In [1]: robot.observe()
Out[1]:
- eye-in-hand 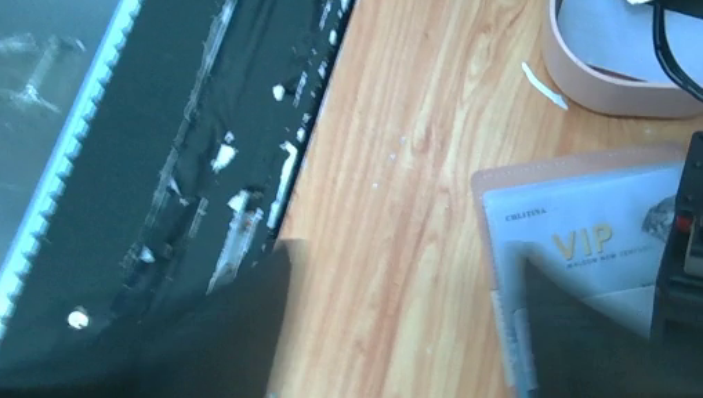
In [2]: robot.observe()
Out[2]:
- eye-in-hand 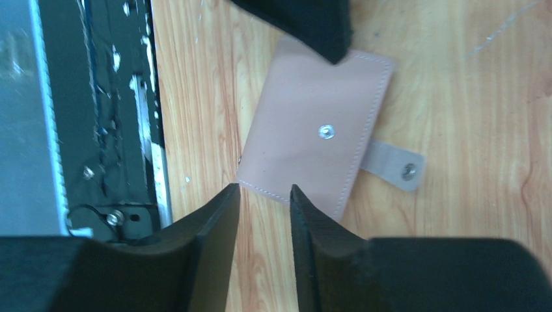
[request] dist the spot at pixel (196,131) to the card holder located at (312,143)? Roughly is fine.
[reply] 10 centimetres
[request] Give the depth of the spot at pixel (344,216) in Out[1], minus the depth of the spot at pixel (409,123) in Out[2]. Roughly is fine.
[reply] 12 centimetres
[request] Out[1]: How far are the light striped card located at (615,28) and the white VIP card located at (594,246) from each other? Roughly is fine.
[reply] 11 centimetres
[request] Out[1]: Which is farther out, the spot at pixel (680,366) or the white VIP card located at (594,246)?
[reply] the white VIP card located at (594,246)
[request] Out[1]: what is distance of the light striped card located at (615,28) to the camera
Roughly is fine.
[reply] 27 centimetres
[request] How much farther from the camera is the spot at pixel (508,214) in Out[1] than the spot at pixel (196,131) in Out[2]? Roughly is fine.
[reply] 4 centimetres
